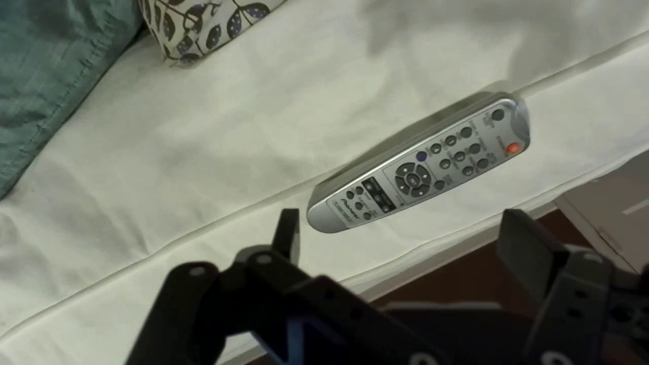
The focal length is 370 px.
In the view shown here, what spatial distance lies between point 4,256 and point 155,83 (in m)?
0.245

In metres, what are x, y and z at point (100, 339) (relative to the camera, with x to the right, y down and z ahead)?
(-0.230, 0.157, 0.377)

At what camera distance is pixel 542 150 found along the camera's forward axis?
10.52 inches

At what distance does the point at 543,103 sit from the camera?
0.806ft

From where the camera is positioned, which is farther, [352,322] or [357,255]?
[357,255]

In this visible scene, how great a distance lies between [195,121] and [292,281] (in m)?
0.244

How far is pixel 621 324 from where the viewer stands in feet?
0.374

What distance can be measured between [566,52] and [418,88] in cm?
9.3

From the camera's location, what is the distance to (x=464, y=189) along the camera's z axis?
0.957 feet

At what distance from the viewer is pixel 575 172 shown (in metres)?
0.282

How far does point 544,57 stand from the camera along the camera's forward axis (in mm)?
239

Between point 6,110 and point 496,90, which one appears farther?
point 6,110

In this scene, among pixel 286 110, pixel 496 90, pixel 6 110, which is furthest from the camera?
pixel 6 110

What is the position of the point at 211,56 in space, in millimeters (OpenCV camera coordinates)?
(-93, -102, 297)

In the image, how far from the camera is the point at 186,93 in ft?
1.007

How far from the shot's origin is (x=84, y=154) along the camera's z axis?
0.348 meters

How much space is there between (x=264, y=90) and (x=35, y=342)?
1.153 feet

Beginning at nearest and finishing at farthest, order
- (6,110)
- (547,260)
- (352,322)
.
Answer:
1. (352,322)
2. (547,260)
3. (6,110)

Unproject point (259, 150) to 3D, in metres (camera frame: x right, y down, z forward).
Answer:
(-0.055, -0.027, 0.302)

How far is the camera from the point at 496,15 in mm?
247

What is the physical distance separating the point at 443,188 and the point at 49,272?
38.1cm

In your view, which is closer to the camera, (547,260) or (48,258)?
(547,260)

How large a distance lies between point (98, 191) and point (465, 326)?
0.361 meters
